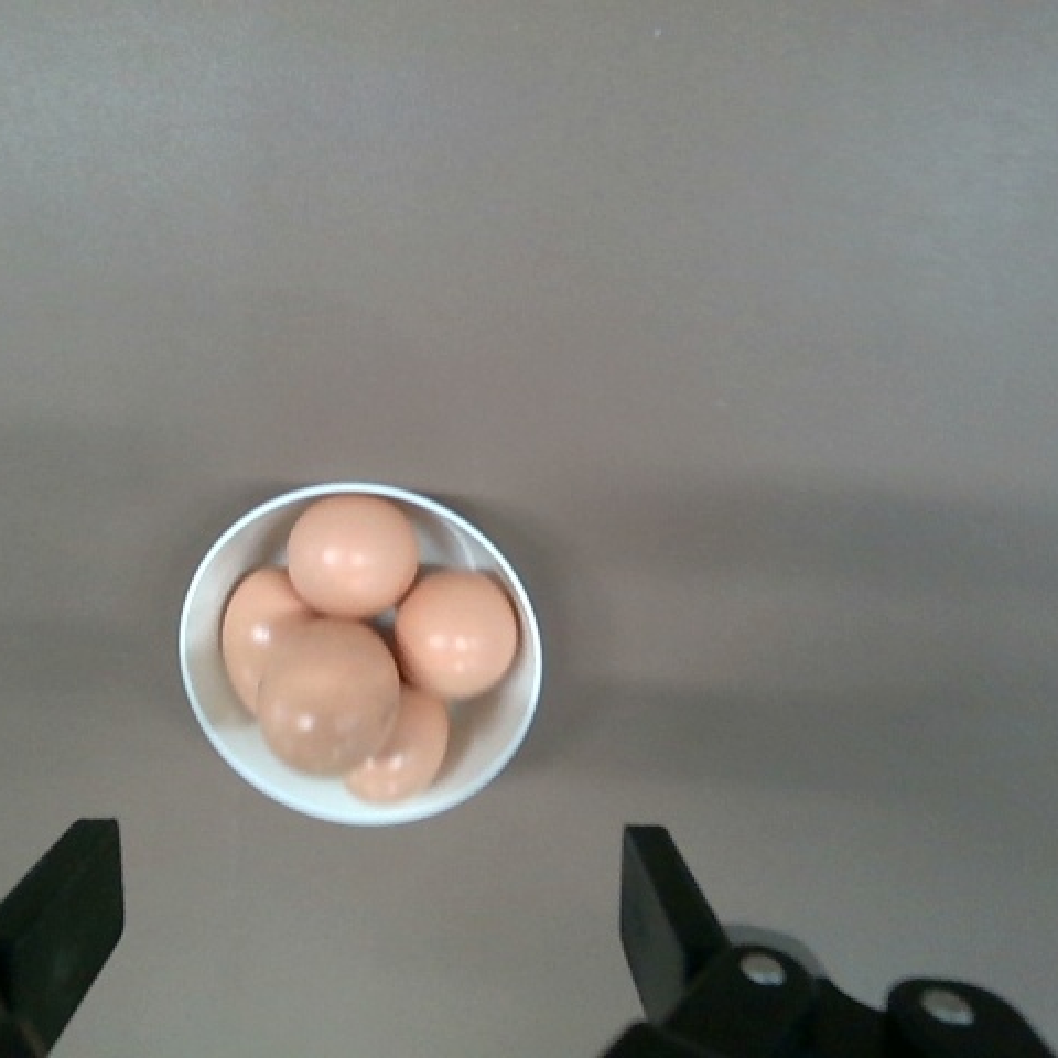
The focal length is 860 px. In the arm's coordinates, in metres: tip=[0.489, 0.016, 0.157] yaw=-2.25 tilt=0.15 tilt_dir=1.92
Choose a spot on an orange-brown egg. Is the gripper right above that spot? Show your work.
Orange-brown egg: pixel (457, 622)
Spot straight below the gripper: (425, 634)
Error right in the picture ~ 0.010 m
Error up in the picture ~ 0.004 m
Picture right, in the arm's axes = (cos(yaw), sin(yaw)) = (cos(-2.25), sin(-2.25)) = (-0.628, -0.778)
Picture up, in the arm's axes = (-sin(yaw), cos(yaw)) = (0.778, -0.628)
Move = error right * picture right + error up * picture up = 0.010 * (-0.628, -0.778) + 0.004 * (0.778, -0.628) = (-0.003, -0.010) m
Target = tip + move = (0.489, 0.016) + (-0.003, -0.010) = (0.486, 0.006) m
Length of the move = sqrt((-0.003)**2 + (-0.010)**2) = 0.010 m
Lined up (within 0.02 m)? 0.010 < 0.02, so yes
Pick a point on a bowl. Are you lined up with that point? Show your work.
Bowl: pixel (490, 726)
Spot straight below the gripper: (425, 634)
Error right in the picture ~ 0.021 m
Error up in the picture ~ -0.038 m
Picture right, in the arm's axes = (cos(yaw), sin(yaw)) = (cos(-2.25), sin(-2.25)) = (-0.628, -0.778)
Picture up, in the arm's axes = (-sin(yaw), cos(yaw)) = (0.778, -0.628)
Move = error right * picture right + error up * picture up = 0.021 * (-0.628, -0.778) + (-0.038) * (0.778, -0.628) = (-0.043, 0.008) m
Target = tip + move = (0.489, 0.016) + (-0.043, 0.008) = (0.446, 0.024) m
Length of the move = sqrt((-0.043)**2 + 0.008**2) = 0.044 m
Lined up (within 0.02 m)? 0.044 >= 0.02, so no
